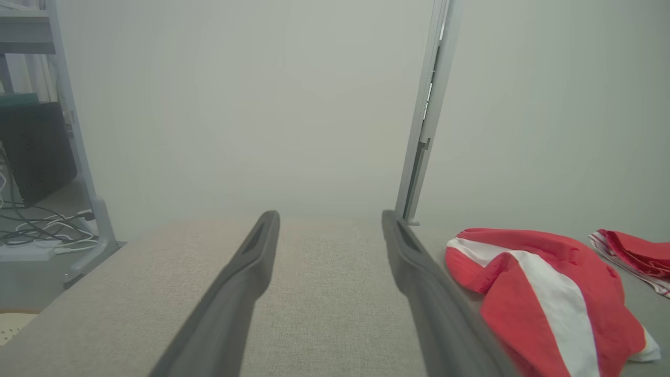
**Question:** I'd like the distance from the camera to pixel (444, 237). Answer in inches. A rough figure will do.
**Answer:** Approx. 18 in.

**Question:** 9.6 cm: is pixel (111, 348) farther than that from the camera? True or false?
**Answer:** True.

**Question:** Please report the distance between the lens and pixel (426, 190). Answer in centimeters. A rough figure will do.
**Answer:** Approx. 80 cm.

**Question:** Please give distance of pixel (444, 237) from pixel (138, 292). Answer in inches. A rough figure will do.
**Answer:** Approx. 18 in.

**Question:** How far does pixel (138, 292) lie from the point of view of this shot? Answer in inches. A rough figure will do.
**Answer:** Approx. 11 in.

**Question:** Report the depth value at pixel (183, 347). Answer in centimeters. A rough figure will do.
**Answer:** Approx. 5 cm.

